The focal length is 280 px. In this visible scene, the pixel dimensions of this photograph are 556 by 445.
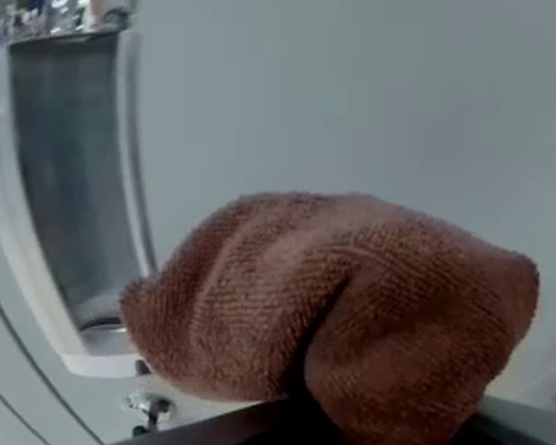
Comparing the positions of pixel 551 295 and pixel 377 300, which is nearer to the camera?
pixel 377 300

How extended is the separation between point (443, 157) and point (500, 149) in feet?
0.083

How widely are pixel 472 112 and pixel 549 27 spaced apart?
0.044 m

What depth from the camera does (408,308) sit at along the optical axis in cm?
6.1

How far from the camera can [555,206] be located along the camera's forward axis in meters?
0.093

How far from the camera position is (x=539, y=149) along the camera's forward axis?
0.253 ft

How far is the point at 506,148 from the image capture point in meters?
0.076

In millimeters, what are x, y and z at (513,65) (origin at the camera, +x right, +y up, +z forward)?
(68, 52, 61)

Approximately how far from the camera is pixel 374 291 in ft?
0.209

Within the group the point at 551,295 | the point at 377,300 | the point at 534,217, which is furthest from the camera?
the point at 551,295

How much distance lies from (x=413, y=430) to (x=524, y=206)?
3.99 inches

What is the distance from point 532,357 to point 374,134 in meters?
0.277

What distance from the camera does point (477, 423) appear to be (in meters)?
0.049

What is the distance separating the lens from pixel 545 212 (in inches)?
3.70

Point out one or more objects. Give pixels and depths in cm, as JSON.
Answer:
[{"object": "brown cloth", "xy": [347, 306], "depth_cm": 6.5}]

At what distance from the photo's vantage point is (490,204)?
0.286ft

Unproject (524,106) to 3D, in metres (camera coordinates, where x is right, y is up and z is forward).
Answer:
(0.080, 0.042, 0.068)
